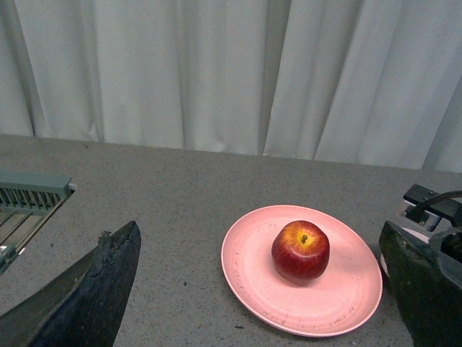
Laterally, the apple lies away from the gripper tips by 81 mm to the right.
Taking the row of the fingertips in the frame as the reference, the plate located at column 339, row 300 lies below it.
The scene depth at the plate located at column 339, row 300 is 390 mm.
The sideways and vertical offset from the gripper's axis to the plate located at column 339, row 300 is 139 mm to the right and 272 mm down.
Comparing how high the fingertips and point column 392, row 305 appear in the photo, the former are higher.
